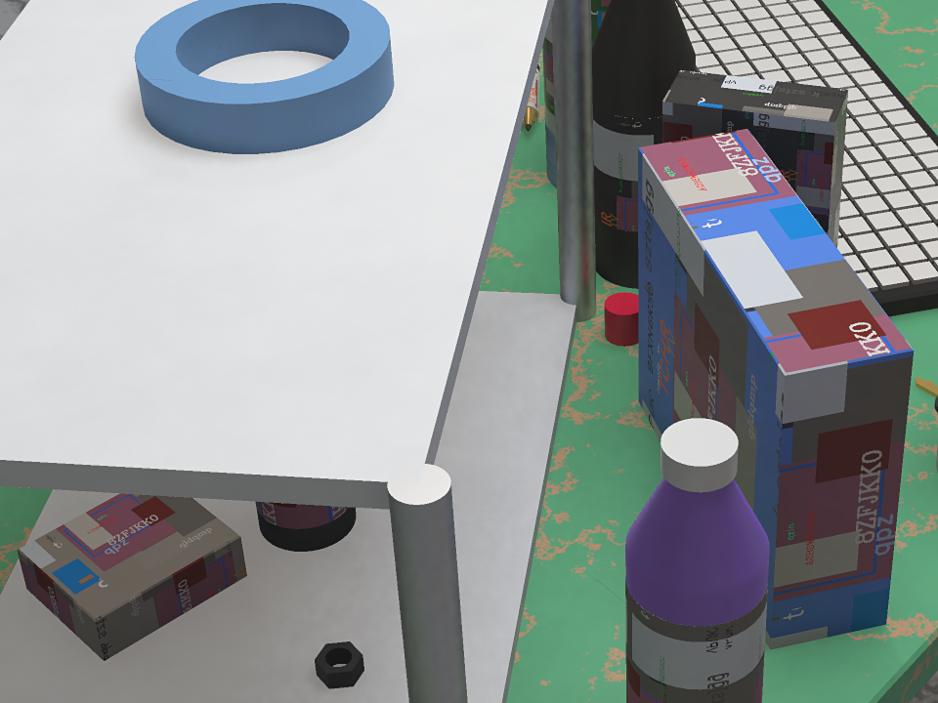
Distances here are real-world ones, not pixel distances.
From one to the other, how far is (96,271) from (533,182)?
0.547 meters

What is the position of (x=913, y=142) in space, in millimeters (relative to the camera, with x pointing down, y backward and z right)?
(-134, -1244, 283)

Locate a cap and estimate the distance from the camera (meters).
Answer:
[621, 318], 1.099 meters

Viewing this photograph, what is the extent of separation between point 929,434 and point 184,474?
0.509m

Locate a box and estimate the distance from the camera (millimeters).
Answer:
[131,567], 922 millimeters

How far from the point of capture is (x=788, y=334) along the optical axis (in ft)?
2.749

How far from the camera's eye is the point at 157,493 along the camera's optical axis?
0.660 meters

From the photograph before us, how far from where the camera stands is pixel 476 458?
3.338ft

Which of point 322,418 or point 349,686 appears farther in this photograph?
point 349,686

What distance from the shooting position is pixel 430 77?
0.868m

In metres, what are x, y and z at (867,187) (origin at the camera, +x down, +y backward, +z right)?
(-0.101, -1.203, 0.245)

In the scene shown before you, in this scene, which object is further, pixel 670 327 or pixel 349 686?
pixel 670 327

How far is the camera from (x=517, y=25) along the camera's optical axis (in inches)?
35.59

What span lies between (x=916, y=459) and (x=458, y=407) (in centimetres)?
24.3

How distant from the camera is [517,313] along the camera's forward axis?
3.681 feet

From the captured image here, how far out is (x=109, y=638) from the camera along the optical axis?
90.6 cm

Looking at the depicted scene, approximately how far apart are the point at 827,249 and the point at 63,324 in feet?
1.168

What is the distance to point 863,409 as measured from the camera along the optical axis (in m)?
0.837

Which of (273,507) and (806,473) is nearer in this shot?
(806,473)
